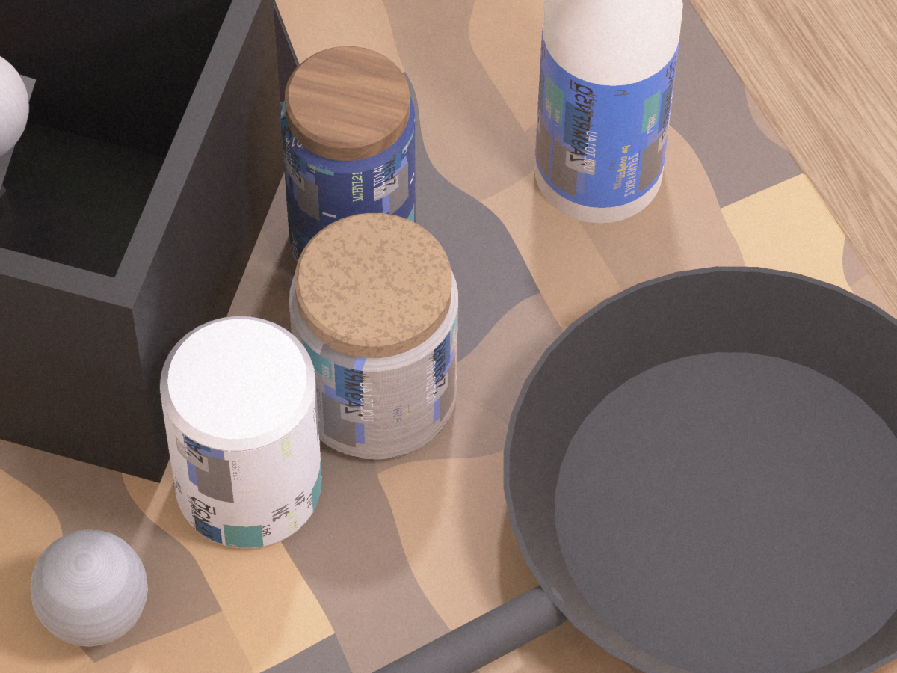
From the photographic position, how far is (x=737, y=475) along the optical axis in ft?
5.009

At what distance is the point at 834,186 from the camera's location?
106.48 inches

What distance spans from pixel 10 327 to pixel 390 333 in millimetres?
181

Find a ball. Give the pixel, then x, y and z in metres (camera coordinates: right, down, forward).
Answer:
(89, 588), at (-0.171, 0.120, 1.437)

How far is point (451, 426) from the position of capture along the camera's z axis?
1545 mm

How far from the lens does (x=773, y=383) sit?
1.554 m

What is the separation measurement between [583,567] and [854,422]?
0.537 feet

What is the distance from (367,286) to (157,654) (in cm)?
21.0

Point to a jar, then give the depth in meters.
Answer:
[377,333], 1.439 meters

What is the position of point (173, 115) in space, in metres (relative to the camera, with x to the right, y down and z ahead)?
(-0.145, -0.116, 1.587)

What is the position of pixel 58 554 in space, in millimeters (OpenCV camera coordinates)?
(-187, 105, 1446)

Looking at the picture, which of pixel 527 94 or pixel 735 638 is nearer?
pixel 735 638

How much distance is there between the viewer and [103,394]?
146.2cm

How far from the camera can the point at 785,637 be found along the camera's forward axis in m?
1.481

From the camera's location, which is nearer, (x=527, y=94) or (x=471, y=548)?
(x=471, y=548)

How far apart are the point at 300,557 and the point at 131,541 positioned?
8.6 centimetres

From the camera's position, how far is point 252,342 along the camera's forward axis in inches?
56.76

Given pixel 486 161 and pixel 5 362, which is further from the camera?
pixel 486 161

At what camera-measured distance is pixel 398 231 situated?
1.469 m
